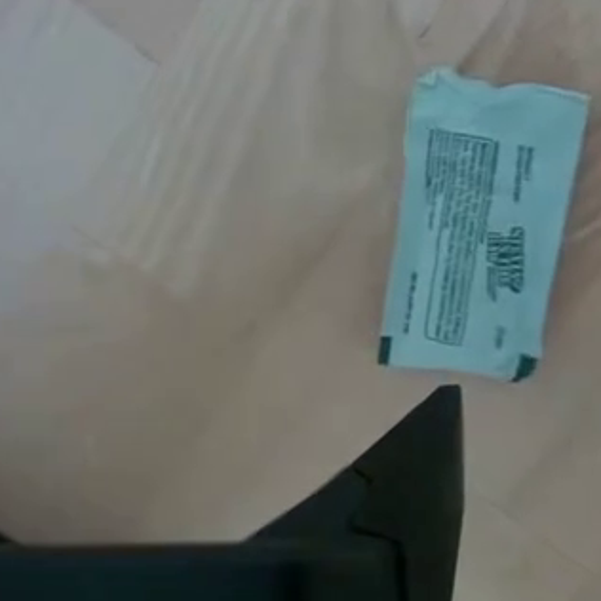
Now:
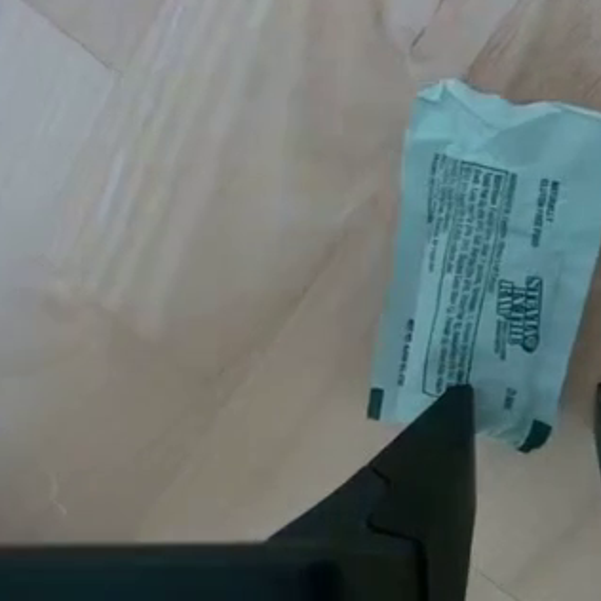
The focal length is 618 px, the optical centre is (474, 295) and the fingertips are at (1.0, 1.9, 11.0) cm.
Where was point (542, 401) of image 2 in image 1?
[528, 337]
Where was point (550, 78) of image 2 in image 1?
[535, 63]
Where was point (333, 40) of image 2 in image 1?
[350, 33]
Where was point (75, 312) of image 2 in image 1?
[111, 275]
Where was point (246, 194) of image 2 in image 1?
[272, 165]
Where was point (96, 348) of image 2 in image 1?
[131, 309]
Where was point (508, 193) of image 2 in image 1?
[493, 157]
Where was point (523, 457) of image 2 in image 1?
[513, 386]
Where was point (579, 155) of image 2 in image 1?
[549, 125]
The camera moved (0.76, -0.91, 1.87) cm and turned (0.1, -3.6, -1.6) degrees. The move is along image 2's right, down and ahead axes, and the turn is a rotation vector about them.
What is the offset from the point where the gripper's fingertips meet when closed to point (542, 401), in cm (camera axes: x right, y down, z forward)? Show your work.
Same point in image 1: (528, 337)
Lens distortion: small
Without the rotation = (528, 337) rotated by (-0.1, 3.6, 1.6) degrees = (566, 340)
Disparity in y = 340 - 401 = -61 px
Pixels from centre = 340 - 295 = 45 px
Depth = (focal length * move down - pixels from centre * move ahead) / disparity = (618 * (-0.91) - 45 * 1.87) / (-61) = (-562.38 - 84.15) / (-61) = -646.53 / (-61) = 10.6 cm
Right of the camera = (x - centre x) * depth / focal length = (542 - 474) * 10.6 / 618 = 1.2 cm
Down from the camera = (y - centre y) * depth / focal length = (401 - 295) * 10.6 / 618 = 1.8 cm
From the fingertips = (right, down, depth) - fingertips = (1.2, 1.8, 10.6) - (1.0, 1.9, 11.0) = (0.2, -0.1, -0.4) cm
Between the fingers? yes
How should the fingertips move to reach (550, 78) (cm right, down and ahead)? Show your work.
Same point in image 1: (535, 63)
Lens distortion: small
Without the rotation = (535, 63) rotated by (-0.1, 3.6, 1.6) degrees = (581, 65)
Disparity in x = 581 - 550 = 31 px
Pixels from centre = 581 - 474 = 107 px
Depth = (focal length * move right - pixels from centre * move ahead) / disparity = (618 * 0.76 - 107 * 1.87) / 31 = (469.68 - 200.09) / 31 = 269.59 / 31 = 8.7 cm
Right of the camera = (x - centre x) * depth / focal length = (550 - 474) * 8.7 / 618 = 1.1 cm
Down from the camera = (y - centre y) * depth / focal length = (78 - 295) * 8.7 / 618 = -3.1 cm
From the fingertips = (right, down, depth) - fingertips = (1.1, -3.1, 8.7) - (1.0, 1.9, 11.0) = (0.1, -5.0, -2.3) cm
Between the fingers? no
